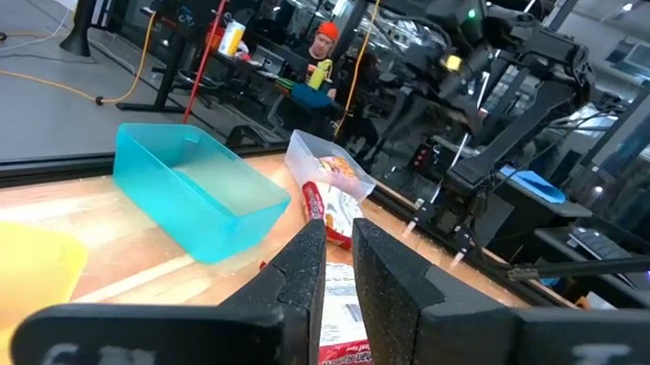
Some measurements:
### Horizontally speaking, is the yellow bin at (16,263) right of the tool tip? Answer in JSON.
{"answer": false}

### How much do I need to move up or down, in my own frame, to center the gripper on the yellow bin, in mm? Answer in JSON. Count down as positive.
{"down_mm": 72}

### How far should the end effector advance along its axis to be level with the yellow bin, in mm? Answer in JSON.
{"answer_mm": 85}

